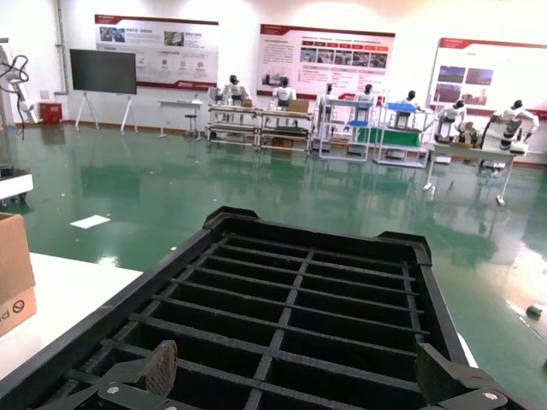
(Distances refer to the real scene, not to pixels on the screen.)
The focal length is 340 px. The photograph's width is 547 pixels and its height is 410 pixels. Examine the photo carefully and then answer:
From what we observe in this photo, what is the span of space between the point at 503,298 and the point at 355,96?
183.28 inches

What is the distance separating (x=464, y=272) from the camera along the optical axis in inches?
96.93

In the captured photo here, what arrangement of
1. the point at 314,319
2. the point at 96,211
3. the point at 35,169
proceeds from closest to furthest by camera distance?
the point at 314,319 → the point at 96,211 → the point at 35,169

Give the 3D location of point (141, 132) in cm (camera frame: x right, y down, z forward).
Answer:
(-277.2, -154.1, 691.4)

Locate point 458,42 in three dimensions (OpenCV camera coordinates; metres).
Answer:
(3.006, -2.707, 5.434)

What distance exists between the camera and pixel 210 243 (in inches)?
20.25

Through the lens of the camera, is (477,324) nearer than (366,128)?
Yes

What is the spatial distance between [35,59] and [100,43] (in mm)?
1150

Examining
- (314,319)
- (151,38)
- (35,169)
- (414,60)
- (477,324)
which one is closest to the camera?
(314,319)

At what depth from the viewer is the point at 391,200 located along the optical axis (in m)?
3.973

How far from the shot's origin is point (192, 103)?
20.838ft

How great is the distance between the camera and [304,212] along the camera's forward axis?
334.9cm

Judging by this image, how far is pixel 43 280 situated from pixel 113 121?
6.932m

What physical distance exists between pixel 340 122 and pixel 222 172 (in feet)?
8.231

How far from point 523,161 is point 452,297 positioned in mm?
5282

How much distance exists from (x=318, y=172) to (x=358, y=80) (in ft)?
7.020

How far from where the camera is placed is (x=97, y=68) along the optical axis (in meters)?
6.141

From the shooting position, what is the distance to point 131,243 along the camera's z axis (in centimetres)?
240.5

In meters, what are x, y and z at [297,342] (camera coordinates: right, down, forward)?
(0.023, 0.137, 0.338)

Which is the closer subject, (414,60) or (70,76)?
(414,60)

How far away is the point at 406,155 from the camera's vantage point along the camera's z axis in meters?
6.105

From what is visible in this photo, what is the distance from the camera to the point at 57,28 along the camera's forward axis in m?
6.300

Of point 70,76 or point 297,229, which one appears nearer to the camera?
point 297,229
